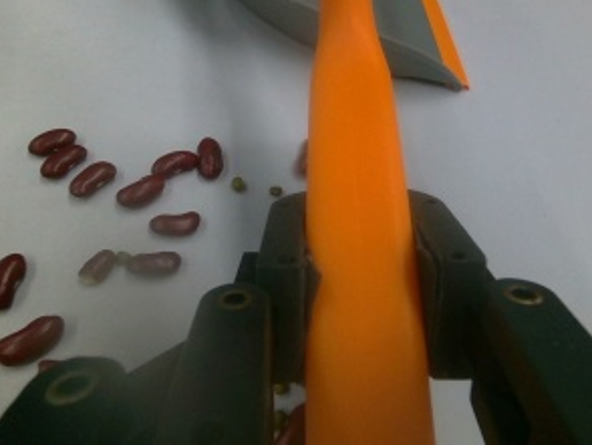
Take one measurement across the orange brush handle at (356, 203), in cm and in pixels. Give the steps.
Physical size ≈ 2.0 cm
Edge pixels: (307, 203), (407, 203)
Size in the image = 407 − 307 = 100 px
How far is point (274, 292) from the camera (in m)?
0.075
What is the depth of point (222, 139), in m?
0.171
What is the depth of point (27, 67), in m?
0.167
